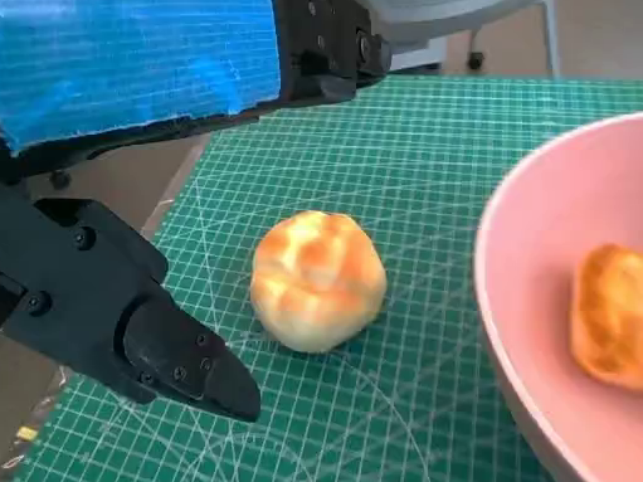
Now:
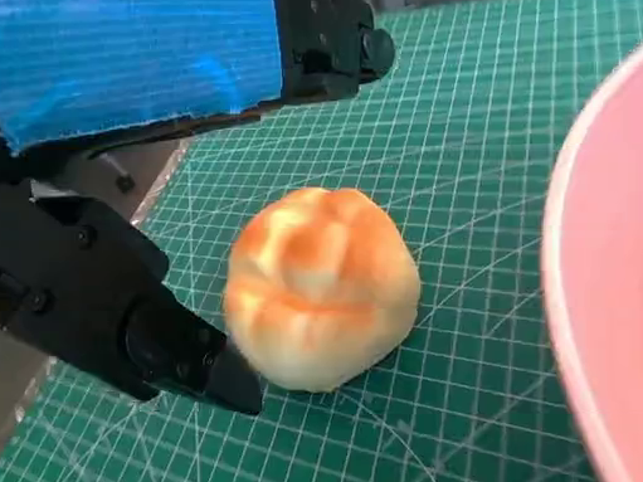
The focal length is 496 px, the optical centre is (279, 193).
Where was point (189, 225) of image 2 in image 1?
[201, 231]
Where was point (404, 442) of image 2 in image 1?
[373, 383]
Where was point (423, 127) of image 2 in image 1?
[384, 171]
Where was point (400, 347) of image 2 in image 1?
[370, 325]
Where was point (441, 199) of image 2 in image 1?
[397, 225]
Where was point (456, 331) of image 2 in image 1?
[407, 315]
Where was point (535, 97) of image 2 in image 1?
[463, 158]
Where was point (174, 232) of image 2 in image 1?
[188, 235]
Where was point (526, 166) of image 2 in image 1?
[455, 207]
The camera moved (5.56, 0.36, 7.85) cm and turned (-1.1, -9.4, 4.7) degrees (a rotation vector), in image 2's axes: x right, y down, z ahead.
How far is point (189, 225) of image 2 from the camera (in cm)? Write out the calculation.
Match in image 1: (201, 231)
Lens distortion: small
Without the rotation = (201, 231) rotated by (1.1, 9.4, -4.7) degrees = (286, 224)
Parallax in x = 286 − 189 = 97 px
Pixels from centre = 286 − 279 = 7 px
Depth = (focal length × move right − pixels from centre × move ahead) / parallax = (496 × 5.56 − 7 × 7.85) / 97 = (2757.76 − 54.95) / 97 = 2702.81 / 97 = 27.9 cm
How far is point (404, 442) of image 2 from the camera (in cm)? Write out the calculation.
Match in image 1: (373, 383)
Lens distortion: small
Without the rotation = (373, 383) rotated by (1.1, 9.4, -4.7) degrees = (476, 369)
Parallax in y = 369 − 442 = -73 px
Pixels from centre = 369 − 193 = 176 px
Depth = (focal length × move down − pixels from centre × move ahead) / parallax = (496 × 0.36 − 176 × 7.85) / (-73) = (178.56 − 1381.6) / (-73) = -1203.04 / (-73) = 16.5 cm
